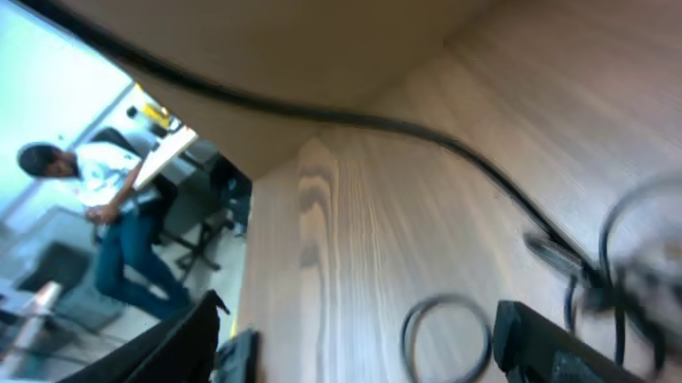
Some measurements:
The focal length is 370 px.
Straight-line range from the fingertips to the blurred knot at <657, 268>: 32 cm.
